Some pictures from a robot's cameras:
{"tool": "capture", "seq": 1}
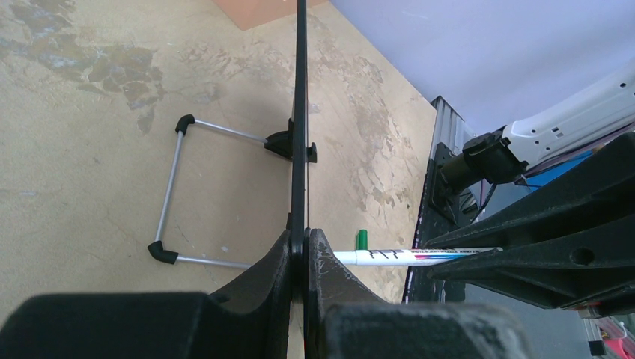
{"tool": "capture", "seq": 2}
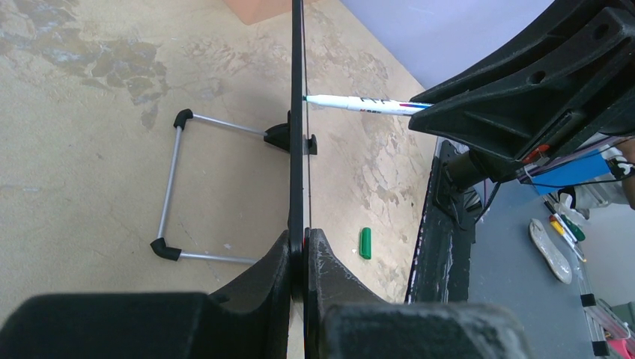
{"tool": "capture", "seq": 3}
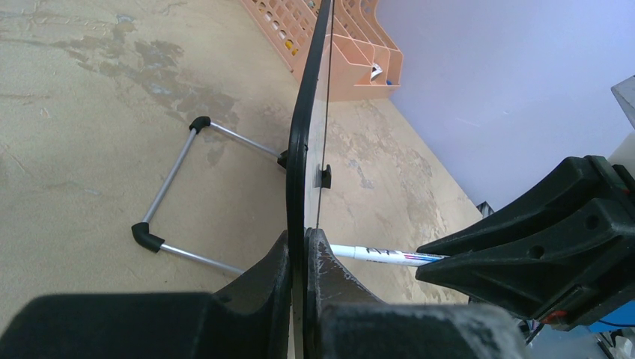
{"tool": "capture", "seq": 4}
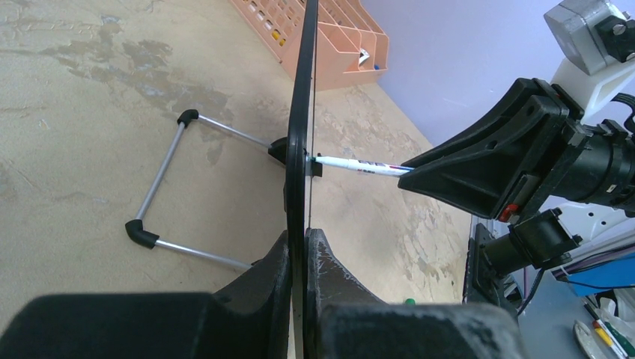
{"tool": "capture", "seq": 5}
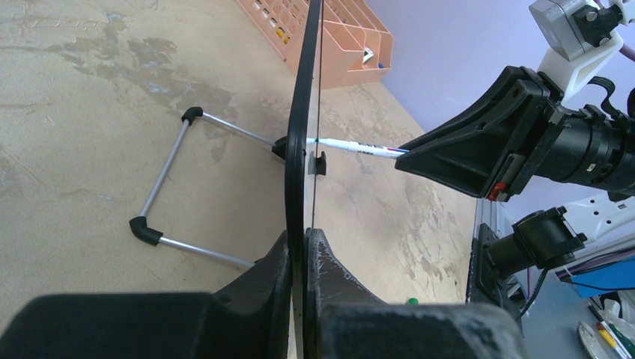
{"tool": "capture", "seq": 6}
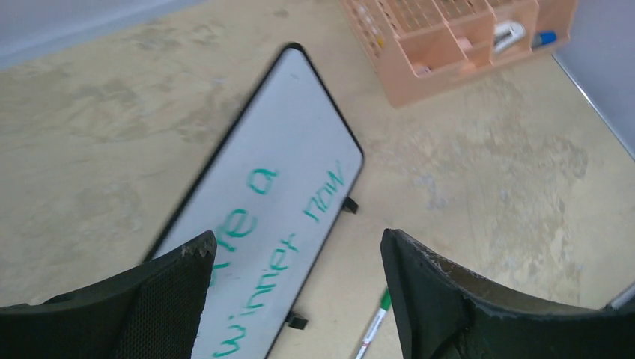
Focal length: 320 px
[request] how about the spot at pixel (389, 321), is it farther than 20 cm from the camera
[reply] Yes
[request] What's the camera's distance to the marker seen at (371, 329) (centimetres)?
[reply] In this image, the depth of the marker seen at (371, 329) is roughly 41.0 cm.
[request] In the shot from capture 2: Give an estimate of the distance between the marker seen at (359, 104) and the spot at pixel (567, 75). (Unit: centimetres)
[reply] The straight-line distance between the marker seen at (359, 104) and the spot at pixel (567, 75) is 12.2 cm.
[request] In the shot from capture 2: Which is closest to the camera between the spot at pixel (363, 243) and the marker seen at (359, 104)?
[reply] Of the spot at pixel (363, 243) and the marker seen at (359, 104), the lower depth value goes to the marker seen at (359, 104).
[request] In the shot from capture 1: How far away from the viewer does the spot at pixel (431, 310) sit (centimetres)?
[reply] In camera coordinates, the spot at pixel (431, 310) has a depth of 3.3 cm.
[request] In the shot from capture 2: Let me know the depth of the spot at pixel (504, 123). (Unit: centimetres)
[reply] Looking through the camera, the spot at pixel (504, 123) is about 21.5 cm away.
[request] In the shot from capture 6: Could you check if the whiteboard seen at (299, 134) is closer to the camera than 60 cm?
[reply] Yes
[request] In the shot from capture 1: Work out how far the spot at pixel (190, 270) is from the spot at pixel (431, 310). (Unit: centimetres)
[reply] The estimated distance from the spot at pixel (431, 310) to the spot at pixel (190, 270) is 29.0 cm.
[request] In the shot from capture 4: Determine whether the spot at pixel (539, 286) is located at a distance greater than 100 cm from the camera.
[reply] No
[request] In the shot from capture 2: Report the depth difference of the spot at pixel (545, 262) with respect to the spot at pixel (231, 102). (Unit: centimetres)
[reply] The front-to-back separation from the spot at pixel (231, 102) back to the spot at pixel (545, 262) is 34.1 cm.
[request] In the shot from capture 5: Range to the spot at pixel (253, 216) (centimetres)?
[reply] The depth of the spot at pixel (253, 216) is 31.4 cm.
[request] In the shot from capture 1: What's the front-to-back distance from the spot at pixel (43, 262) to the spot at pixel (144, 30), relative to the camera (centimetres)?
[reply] Along the optical axis, the spot at pixel (144, 30) is offset behind the spot at pixel (43, 262) by 14.6 cm.
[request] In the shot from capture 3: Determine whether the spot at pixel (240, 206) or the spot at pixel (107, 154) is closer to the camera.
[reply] Of the spot at pixel (240, 206) and the spot at pixel (107, 154), the camera is closer to the spot at pixel (107, 154).
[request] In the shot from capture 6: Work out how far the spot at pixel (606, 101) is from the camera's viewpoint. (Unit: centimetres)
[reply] The z-distance from the camera to the spot at pixel (606, 101) is 56.5 cm.
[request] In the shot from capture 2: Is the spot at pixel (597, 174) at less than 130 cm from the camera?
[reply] Yes
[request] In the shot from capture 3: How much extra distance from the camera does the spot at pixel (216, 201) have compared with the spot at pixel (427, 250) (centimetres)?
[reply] The spot at pixel (216, 201) sits deeper in the scene than the spot at pixel (427, 250), by 6.0 cm.
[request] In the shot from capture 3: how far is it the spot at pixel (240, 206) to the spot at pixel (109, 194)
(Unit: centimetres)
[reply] A string stretched from the spot at pixel (240, 206) to the spot at pixel (109, 194) would measure 11.0 cm.
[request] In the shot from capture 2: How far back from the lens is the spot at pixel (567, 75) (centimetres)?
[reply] Relative to the camera, the spot at pixel (567, 75) sits at a depth of 18.0 cm.
